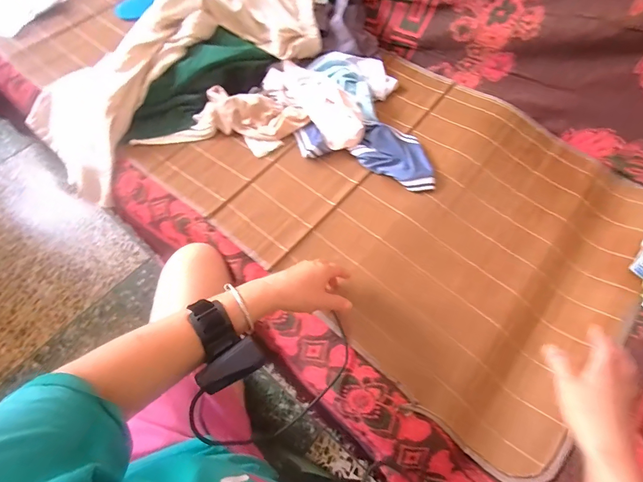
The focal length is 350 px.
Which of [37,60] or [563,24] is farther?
[37,60]

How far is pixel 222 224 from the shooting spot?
0.61 metres

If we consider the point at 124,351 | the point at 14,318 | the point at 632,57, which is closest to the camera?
the point at 124,351

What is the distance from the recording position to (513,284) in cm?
56.7

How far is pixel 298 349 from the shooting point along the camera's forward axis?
537 millimetres

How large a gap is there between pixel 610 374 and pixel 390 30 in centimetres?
77.4

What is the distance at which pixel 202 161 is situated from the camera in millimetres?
689

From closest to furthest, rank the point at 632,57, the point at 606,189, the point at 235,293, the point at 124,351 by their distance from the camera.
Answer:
the point at 124,351, the point at 235,293, the point at 632,57, the point at 606,189

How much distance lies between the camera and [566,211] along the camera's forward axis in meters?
0.62

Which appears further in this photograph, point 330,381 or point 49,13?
point 49,13

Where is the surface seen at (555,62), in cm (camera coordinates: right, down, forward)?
(42.5, -32.5, 63.6)

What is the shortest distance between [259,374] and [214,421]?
17.57 inches

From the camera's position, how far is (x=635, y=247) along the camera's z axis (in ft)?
1.93

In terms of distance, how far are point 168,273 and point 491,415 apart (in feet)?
1.75

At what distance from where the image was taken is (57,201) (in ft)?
3.69

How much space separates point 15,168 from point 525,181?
4.947ft

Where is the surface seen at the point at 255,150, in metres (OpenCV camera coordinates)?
(-0.131, -0.180, 0.697)

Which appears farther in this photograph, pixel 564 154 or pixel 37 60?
pixel 37 60

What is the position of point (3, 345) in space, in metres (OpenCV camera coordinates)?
(-0.846, 0.277, 0.932)

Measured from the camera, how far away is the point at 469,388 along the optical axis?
496 mm

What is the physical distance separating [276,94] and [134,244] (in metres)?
0.66

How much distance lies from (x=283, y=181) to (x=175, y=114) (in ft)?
0.91

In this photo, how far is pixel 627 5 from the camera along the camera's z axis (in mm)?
533
